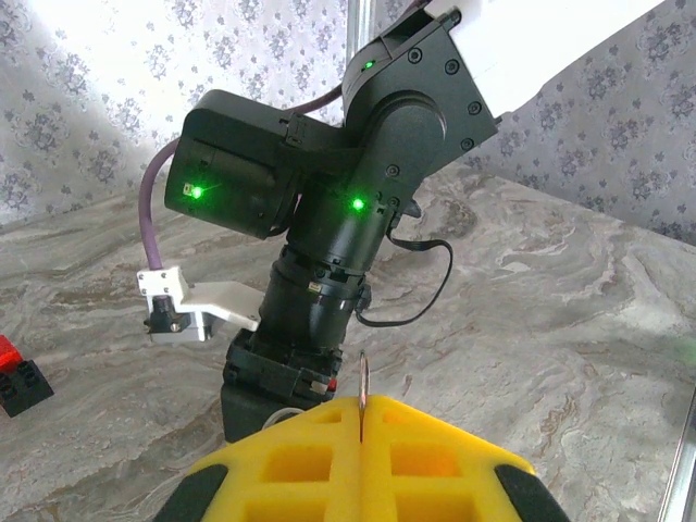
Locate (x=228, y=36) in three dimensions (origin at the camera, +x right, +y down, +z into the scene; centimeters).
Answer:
(-20.3, -36.8, 69.1)

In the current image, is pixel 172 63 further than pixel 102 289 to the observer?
Yes

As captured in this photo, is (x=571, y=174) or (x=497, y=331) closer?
(x=497, y=331)

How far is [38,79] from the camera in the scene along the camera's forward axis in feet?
1.733

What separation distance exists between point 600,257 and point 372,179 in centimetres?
46.6

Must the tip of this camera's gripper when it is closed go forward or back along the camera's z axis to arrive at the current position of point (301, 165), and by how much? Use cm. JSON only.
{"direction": "forward", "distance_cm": 12.5}

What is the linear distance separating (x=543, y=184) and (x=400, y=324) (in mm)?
496

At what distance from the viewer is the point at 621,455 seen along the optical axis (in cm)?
33.0

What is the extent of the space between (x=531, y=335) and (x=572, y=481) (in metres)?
0.149

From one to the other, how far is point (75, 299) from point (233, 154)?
0.336 meters

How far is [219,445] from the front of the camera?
0.323 metres

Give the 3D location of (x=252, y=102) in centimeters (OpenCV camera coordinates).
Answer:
(-5.5, -8.8, 23.5)

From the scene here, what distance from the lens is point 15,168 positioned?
0.546m

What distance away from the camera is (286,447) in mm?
70

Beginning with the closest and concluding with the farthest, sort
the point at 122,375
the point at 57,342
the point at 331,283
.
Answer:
the point at 331,283 < the point at 122,375 < the point at 57,342

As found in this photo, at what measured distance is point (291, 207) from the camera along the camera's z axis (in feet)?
0.796

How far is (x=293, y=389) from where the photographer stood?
0.783 feet

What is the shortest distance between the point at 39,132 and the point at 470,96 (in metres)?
0.592

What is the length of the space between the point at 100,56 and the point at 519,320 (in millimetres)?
628

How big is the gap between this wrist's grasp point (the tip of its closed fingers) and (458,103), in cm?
15.6

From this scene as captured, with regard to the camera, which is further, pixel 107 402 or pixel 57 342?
pixel 57 342

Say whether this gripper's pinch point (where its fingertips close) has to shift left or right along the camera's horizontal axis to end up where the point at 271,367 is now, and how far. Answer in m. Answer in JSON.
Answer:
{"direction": "left", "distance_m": 0.047}

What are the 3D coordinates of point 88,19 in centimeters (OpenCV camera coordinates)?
(-34.0, -31.2, 54.3)

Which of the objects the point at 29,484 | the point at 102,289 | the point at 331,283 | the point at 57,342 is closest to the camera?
the point at 331,283

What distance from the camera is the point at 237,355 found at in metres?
0.235

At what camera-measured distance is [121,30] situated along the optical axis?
1.882 ft

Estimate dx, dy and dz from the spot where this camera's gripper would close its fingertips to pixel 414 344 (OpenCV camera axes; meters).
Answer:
(0.059, 0.045, 0.323)
